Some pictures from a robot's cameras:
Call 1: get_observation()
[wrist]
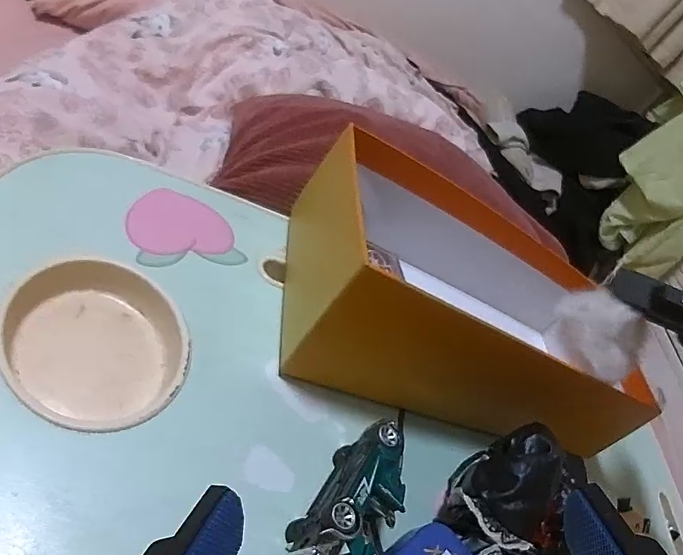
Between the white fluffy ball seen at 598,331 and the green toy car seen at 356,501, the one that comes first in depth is the green toy car.
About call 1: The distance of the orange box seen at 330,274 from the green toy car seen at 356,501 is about eight centimetres.
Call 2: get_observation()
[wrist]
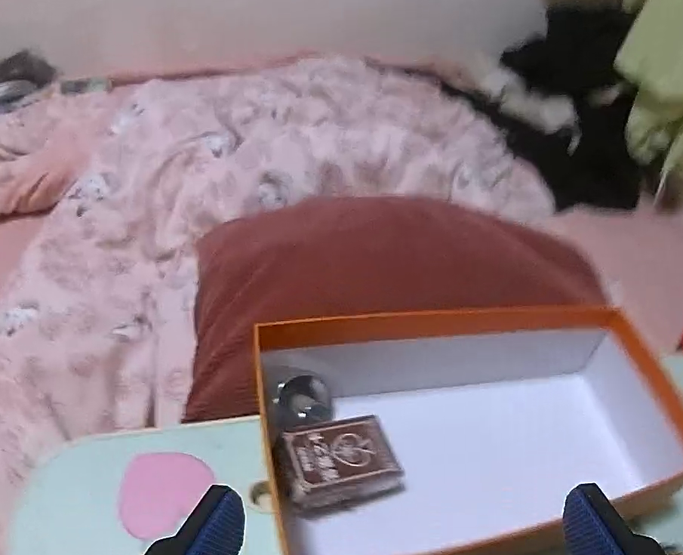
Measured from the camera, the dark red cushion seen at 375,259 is thirty-one centimetres away.
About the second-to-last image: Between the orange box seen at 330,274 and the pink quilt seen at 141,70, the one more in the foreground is the orange box.
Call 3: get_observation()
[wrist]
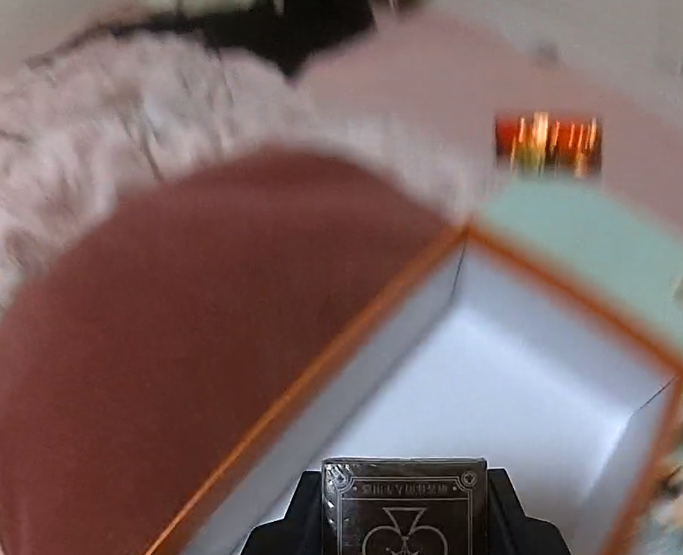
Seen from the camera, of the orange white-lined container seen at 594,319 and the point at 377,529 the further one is the orange white-lined container seen at 594,319.
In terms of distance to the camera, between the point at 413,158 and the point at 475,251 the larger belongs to the point at 413,158.
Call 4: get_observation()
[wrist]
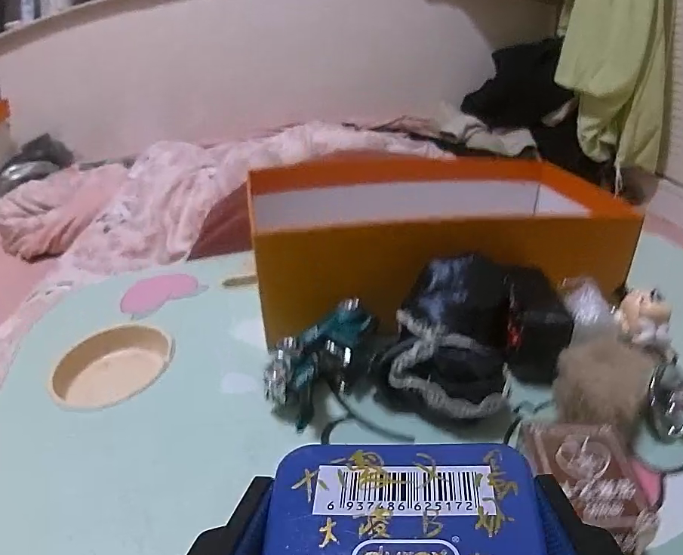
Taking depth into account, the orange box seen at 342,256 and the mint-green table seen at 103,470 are fourteen centimetres apart.
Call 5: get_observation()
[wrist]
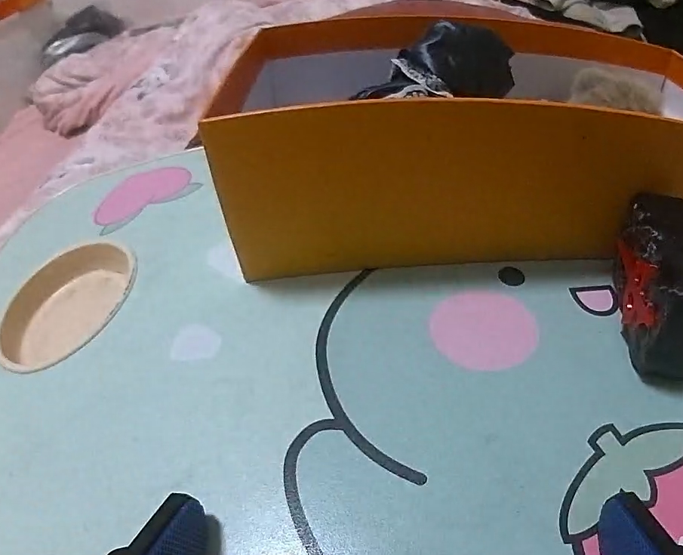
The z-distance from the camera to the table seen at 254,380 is fourteen centimetres.
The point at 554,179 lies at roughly fourteen centimetres from the camera.
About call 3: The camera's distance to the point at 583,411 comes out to twenty-one centimetres.
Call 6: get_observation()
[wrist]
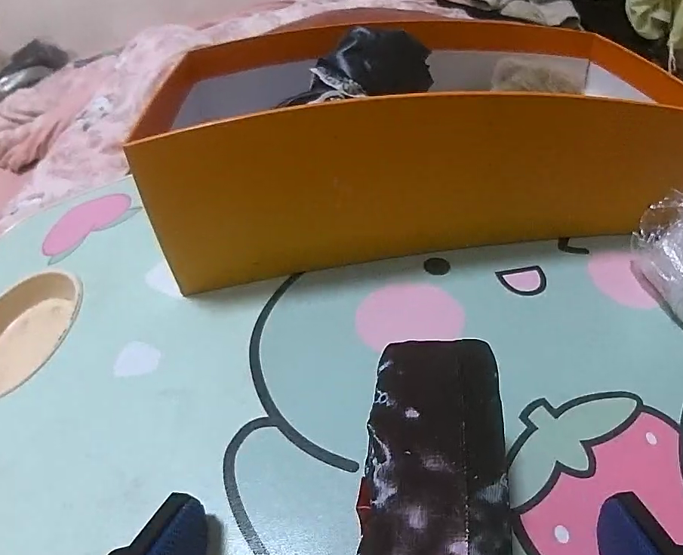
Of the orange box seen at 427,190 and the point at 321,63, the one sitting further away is the point at 321,63.
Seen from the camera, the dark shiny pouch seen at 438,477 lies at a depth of seven centimetres.
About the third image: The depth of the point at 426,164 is fifty-three centimetres.
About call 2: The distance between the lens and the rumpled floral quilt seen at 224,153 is fifty-nine centimetres.
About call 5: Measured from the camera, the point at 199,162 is twenty-five centimetres away.
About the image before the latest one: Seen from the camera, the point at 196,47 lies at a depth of sixty-three centimetres.
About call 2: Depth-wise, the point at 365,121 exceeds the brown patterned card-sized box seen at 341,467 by sixty-three centimetres.
